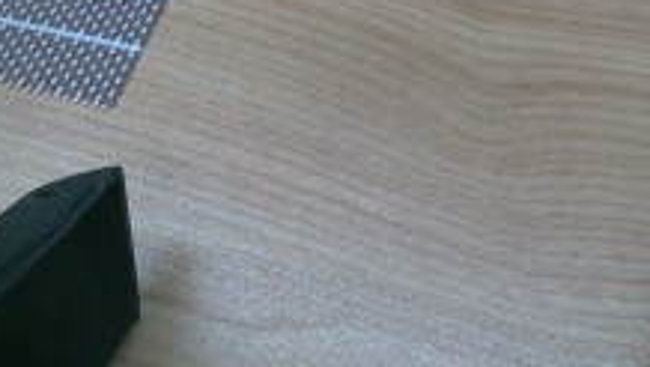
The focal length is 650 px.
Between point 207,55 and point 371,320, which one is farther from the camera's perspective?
point 207,55

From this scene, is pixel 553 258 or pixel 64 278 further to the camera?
pixel 553 258

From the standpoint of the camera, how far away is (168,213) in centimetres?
10.8

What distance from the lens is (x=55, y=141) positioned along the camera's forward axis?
115 millimetres

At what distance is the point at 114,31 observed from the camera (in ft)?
0.403

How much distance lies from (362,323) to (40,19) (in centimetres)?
8.4

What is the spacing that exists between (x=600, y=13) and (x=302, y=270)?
0.073 m

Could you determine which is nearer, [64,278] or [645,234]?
[64,278]

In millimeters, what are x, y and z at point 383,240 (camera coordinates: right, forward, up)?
(9, 103, -9)

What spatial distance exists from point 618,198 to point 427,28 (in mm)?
46

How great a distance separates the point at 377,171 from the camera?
108 mm

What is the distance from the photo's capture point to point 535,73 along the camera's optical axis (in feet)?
0.372

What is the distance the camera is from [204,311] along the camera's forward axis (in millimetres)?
101

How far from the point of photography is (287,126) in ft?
0.369

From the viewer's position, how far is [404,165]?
108 millimetres

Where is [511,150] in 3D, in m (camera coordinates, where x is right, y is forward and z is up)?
(0.032, 0.108, 0.006)

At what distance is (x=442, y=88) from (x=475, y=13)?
1.8 centimetres
